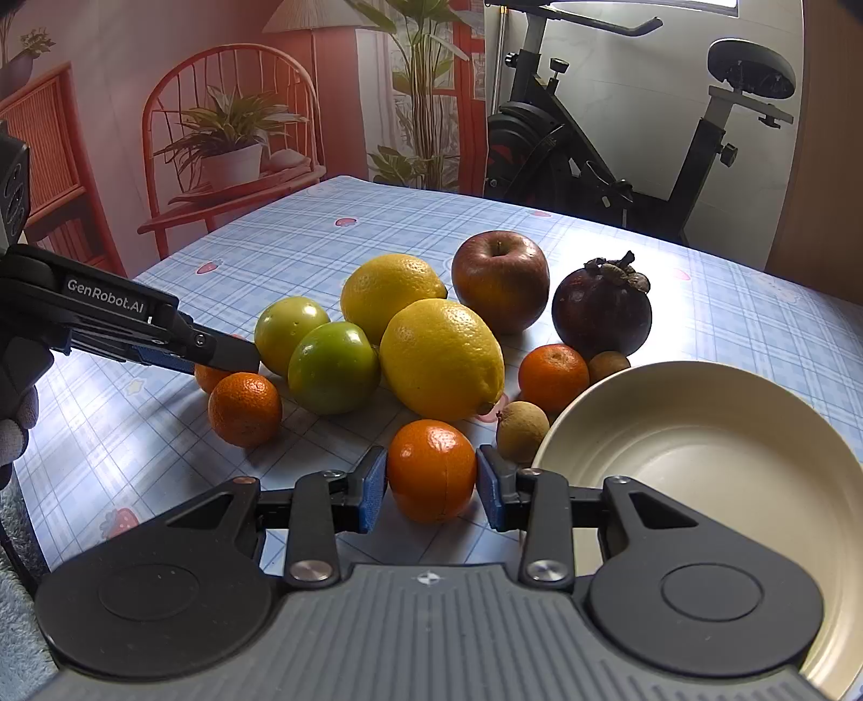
Input: Would you say the green fruit seen at [334, 371] is wider than 9cm? Write 1 for yes and 0 for no.
Output: 0
Input: Of the two, the red apple seen at [499, 268] and the exercise bike, which one is farther back?
Output: The exercise bike.
